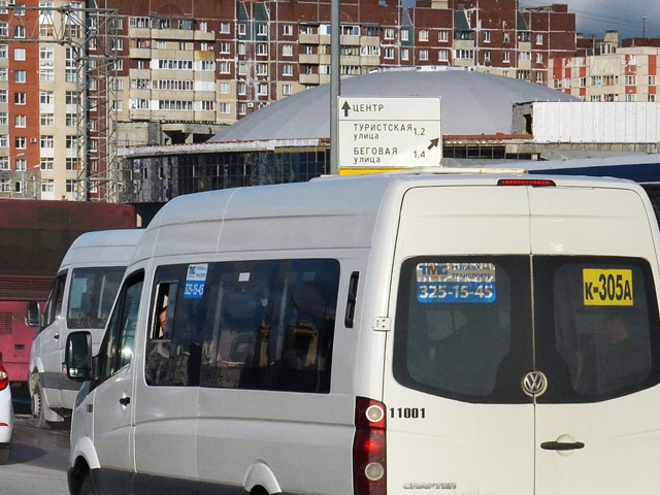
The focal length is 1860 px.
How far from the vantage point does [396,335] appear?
8.88m

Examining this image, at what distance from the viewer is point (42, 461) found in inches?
853

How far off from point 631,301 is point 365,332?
141cm

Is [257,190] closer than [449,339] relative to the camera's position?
No

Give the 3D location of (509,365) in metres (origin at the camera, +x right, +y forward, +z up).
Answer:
(0.88, 9.01, -0.58)

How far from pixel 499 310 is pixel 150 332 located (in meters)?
2.86

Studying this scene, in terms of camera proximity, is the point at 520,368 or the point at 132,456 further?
the point at 132,456

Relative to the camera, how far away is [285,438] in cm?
947

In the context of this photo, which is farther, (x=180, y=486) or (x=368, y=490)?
(x=180, y=486)

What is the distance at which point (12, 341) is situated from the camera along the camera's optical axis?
1200 inches

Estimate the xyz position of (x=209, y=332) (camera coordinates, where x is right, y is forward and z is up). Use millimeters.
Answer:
(-677, 10499, -480)

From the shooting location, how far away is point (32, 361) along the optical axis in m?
28.2

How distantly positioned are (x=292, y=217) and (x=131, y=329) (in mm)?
2016

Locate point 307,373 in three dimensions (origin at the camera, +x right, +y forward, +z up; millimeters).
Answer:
(-112, 9368, -638)

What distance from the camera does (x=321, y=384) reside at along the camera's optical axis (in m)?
9.21

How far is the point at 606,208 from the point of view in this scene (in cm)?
933

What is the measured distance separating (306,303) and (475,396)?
1113mm

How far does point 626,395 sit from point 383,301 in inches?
53.1

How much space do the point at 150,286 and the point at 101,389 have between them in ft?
2.82

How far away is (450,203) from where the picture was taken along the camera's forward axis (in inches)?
358

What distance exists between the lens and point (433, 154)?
102ft
